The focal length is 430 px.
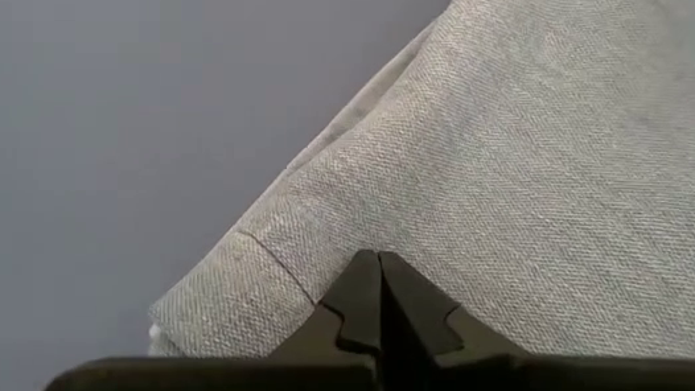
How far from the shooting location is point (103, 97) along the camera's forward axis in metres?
0.153

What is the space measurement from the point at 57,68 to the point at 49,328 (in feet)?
0.316

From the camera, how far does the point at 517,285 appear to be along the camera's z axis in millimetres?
118

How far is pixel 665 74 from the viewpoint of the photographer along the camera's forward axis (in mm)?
148

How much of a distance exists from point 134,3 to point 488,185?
0.508 feet

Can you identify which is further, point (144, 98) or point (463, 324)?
point (144, 98)

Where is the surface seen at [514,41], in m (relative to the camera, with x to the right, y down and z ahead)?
(0.056, -0.052, 0.145)

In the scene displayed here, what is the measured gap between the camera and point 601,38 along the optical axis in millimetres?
151

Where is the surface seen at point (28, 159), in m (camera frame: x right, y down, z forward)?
(-0.110, -0.012, 0.141)

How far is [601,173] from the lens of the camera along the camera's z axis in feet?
0.437

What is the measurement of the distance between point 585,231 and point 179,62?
151 mm

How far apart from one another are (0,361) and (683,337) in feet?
0.626

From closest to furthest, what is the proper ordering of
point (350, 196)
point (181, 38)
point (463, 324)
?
point (463, 324)
point (350, 196)
point (181, 38)

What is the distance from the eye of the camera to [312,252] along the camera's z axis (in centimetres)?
10.8

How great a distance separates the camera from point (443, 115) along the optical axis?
0.130 m

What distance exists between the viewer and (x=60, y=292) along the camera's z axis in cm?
12.6

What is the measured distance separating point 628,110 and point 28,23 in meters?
0.222

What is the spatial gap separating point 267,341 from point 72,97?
0.394ft

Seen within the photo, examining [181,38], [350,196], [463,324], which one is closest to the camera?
[463,324]

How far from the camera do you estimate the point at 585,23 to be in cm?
15.2

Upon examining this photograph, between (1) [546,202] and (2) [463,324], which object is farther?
(1) [546,202]

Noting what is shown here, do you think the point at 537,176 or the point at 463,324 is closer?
the point at 463,324

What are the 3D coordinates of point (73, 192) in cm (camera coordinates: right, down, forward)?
(-9.2, -0.1, 13.8)
